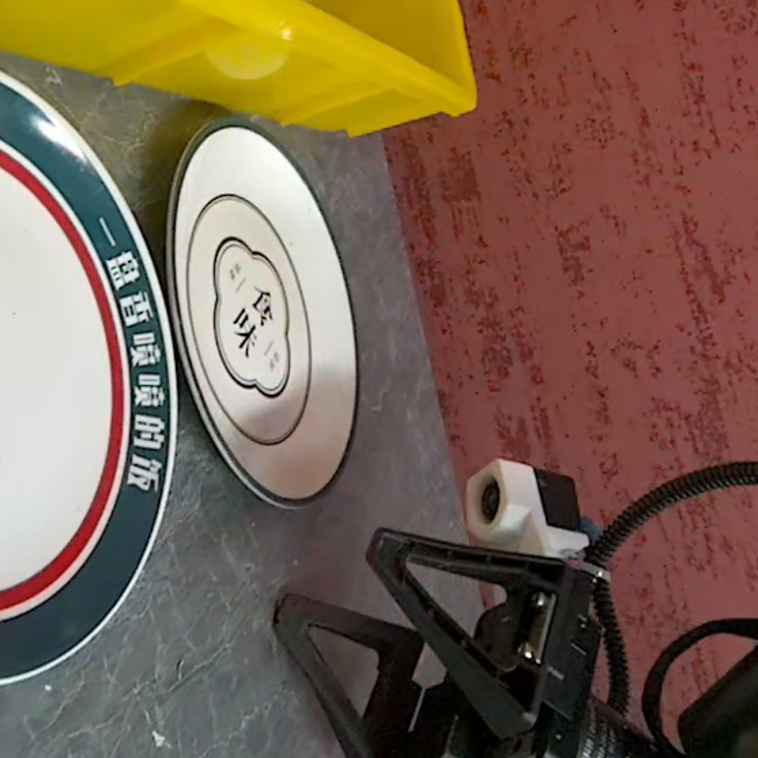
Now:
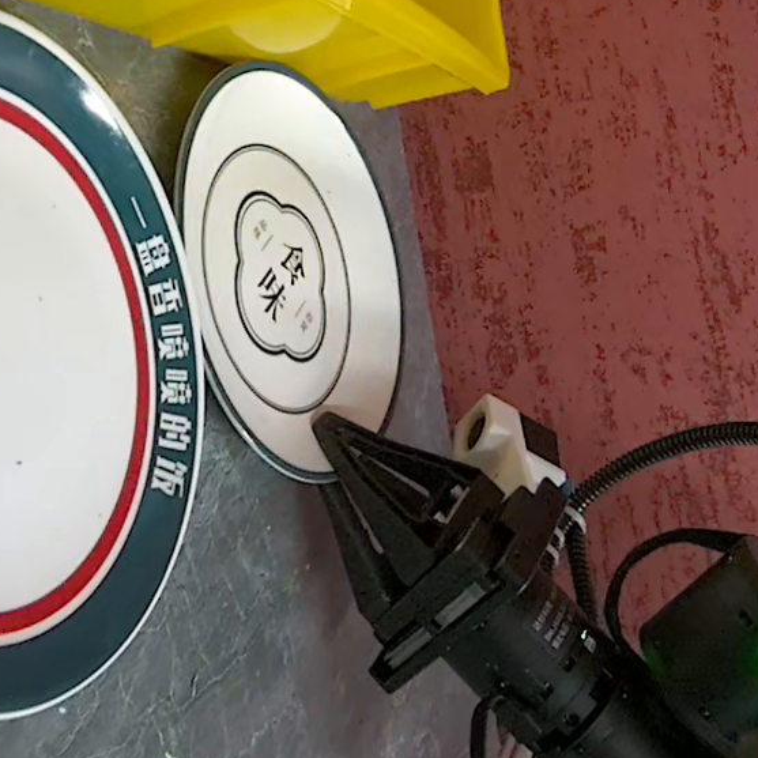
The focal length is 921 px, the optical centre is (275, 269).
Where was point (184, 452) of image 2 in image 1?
[158, 451]
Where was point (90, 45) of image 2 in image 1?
[57, 83]
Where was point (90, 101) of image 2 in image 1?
[54, 132]
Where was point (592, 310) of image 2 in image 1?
[581, 309]
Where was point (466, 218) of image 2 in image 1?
[454, 227]
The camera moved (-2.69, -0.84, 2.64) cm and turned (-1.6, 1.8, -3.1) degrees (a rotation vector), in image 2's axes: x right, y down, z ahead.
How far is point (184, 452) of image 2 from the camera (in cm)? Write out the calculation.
In image 1: (158, 451)
Lens distortion: small, but non-square pixels can throw off triangulation
Depth by eye ≈ 32.6 cm
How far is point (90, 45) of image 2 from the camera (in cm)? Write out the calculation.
In image 1: (57, 83)
Lens distortion: small, but non-square pixels can throw off triangulation
Depth by eye ≈ 34.0 cm
